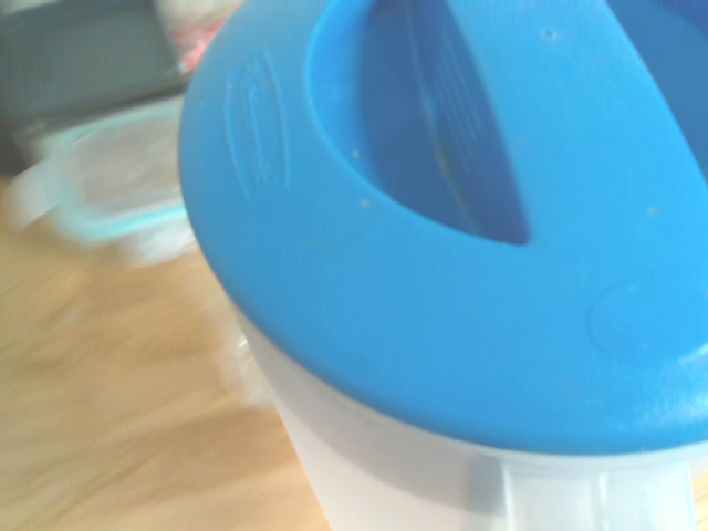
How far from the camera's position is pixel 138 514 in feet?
1.339

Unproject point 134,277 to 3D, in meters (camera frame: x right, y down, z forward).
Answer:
(-0.166, 0.013, 0.506)

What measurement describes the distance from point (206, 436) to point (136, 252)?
161 millimetres

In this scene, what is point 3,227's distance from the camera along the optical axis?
0.521 m

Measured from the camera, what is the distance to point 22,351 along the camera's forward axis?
46.3 centimetres

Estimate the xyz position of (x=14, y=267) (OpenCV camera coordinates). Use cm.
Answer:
(-25.2, 0.6, 50.2)

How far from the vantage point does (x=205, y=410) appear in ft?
1.480

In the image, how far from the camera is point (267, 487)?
1.407 feet

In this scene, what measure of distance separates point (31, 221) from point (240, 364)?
208 millimetres

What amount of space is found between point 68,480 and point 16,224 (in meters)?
0.214

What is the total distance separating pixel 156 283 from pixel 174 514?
0.171m

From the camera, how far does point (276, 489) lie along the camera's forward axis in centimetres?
42.9

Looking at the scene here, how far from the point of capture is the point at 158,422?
1.458ft

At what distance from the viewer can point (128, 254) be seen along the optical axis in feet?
1.703
